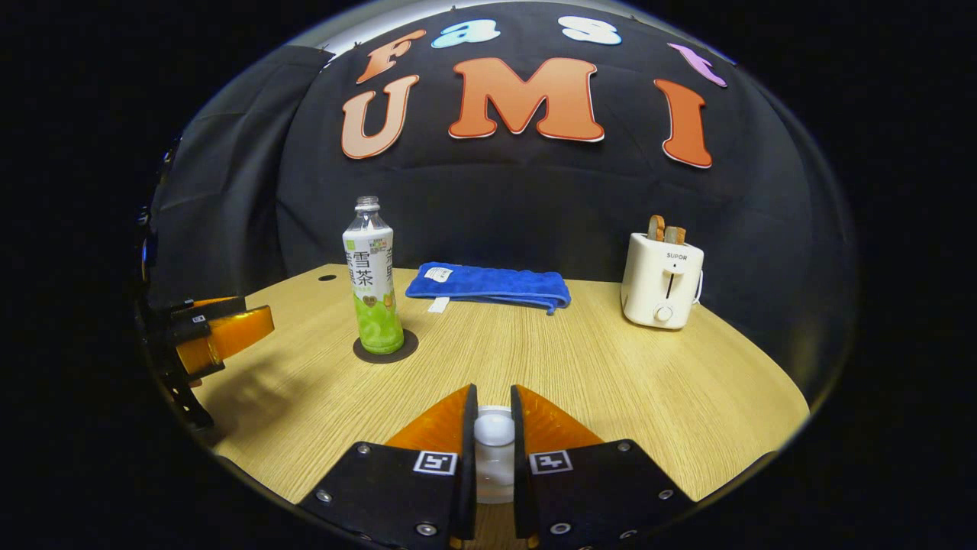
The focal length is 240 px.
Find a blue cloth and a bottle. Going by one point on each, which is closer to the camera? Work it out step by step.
Blue cloth: pixel (493, 285), depth ≈ 50.2 cm
Bottle: pixel (368, 237), depth ≈ 22.8 cm
Comparison: 22.8 < 50.2
Answer: bottle
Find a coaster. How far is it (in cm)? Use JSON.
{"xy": [408, 348], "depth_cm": 30.1}
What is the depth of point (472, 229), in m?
0.606
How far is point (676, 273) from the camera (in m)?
0.306
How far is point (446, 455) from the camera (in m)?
0.067
